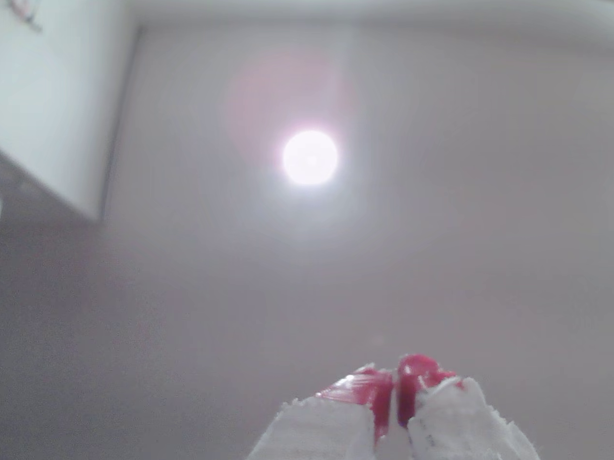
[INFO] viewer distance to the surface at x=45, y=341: 127 centimetres
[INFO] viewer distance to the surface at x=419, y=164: 127 centimetres
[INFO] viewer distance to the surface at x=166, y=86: 137 centimetres
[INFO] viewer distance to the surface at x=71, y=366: 125 centimetres
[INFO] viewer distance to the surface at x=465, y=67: 131 centimetres
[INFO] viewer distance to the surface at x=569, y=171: 123 centimetres
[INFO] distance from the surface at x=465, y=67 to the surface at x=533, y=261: 48 centimetres
